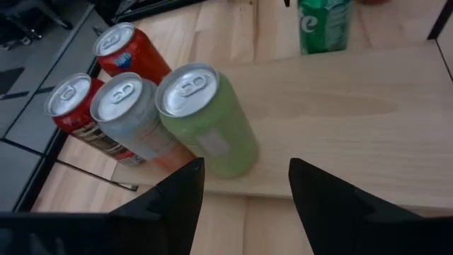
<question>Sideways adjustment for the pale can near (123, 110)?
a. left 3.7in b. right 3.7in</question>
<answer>a. left 3.7in</answer>
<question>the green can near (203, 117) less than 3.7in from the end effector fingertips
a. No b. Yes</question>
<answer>b. Yes</answer>
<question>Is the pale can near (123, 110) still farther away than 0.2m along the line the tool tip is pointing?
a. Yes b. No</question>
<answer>b. No</answer>
